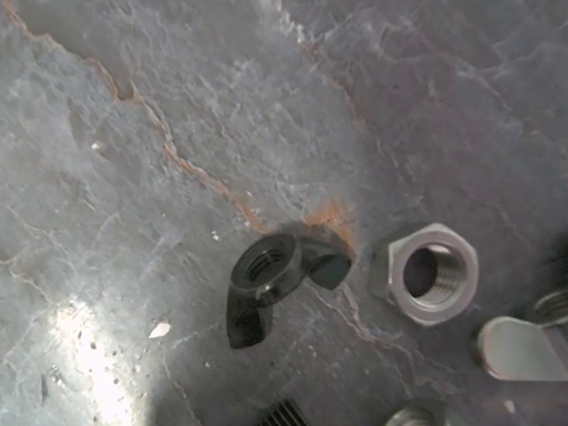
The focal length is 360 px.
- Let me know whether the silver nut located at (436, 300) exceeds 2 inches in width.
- No.
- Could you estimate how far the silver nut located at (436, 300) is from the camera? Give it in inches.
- Somewhere near 4.0 inches.
